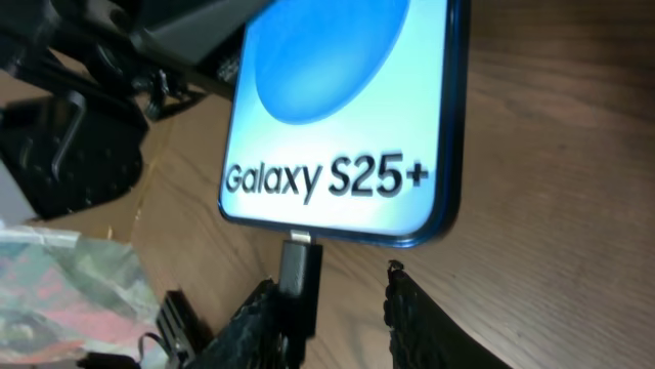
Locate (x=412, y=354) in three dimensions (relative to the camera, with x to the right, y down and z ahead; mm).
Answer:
(21, 40, 77)

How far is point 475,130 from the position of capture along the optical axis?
0.271 metres

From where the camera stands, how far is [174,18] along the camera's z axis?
0.350 ft

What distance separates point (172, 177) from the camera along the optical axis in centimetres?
71.2

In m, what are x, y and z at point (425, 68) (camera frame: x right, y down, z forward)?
(0.019, -0.022, 0.064)

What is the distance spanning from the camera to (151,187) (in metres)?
0.789

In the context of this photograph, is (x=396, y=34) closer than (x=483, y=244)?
Yes

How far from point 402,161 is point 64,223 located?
3.004 feet

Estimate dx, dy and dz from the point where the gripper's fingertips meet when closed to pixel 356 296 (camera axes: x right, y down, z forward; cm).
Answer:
(3.0, 7.1, 21.5)

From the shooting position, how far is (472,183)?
262mm

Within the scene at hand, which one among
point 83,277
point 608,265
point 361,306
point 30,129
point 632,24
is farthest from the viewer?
point 83,277

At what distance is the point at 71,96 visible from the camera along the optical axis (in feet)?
0.570

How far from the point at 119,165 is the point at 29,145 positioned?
1.66 inches

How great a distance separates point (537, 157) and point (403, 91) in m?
0.216

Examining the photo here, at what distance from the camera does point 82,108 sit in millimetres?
175

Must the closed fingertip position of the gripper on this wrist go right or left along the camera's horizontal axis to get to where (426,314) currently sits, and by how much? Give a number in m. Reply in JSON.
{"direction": "right", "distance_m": 0.022}

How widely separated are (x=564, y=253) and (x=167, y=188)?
0.708m

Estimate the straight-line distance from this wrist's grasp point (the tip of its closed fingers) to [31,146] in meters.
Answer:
0.181

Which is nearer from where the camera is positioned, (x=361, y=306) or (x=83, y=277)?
(x=361, y=306)

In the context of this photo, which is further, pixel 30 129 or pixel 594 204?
pixel 594 204

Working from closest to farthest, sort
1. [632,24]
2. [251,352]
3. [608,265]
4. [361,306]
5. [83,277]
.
[251,352], [608,265], [632,24], [361,306], [83,277]

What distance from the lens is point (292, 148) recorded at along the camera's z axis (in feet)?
0.271

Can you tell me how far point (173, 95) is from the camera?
172mm

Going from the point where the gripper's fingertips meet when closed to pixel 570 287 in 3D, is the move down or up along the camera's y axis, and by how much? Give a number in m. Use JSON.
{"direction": "down", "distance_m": 0.029}

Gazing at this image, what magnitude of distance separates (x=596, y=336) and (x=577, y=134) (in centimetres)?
12.5

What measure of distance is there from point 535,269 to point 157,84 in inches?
10.01

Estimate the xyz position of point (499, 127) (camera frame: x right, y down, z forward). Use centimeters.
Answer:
(13.7, -4.3, 25.8)
